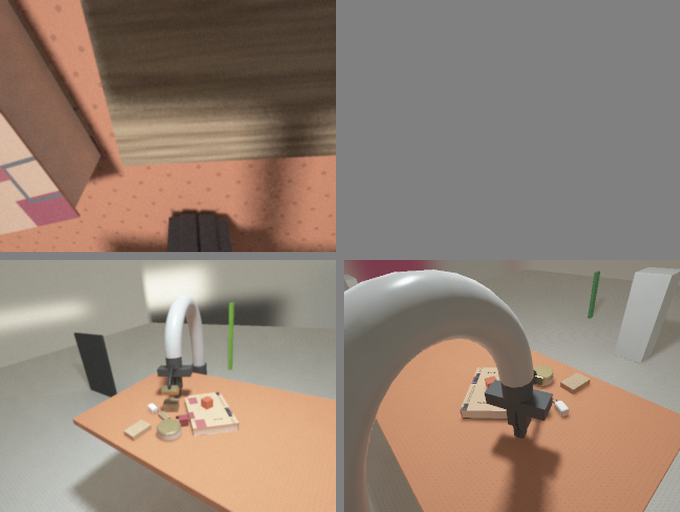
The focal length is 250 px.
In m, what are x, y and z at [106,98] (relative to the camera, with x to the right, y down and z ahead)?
(-0.014, -0.006, 0.057)

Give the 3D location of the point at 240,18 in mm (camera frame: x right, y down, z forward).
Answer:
(13, -20, 47)

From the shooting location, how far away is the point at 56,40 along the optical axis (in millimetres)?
88

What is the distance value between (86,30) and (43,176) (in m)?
0.049

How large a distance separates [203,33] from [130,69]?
0.017 metres

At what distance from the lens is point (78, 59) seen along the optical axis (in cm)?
9.1

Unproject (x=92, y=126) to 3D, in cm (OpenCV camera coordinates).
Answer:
(-3.1, 0.0, 10.5)

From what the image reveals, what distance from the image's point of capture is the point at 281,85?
53 millimetres

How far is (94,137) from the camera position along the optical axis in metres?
0.107

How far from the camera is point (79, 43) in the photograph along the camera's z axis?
0.088m

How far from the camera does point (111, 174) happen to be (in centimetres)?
11.7

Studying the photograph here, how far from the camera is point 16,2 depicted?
0.082m

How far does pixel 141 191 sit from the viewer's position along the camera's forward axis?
121 millimetres

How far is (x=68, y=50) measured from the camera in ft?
0.293
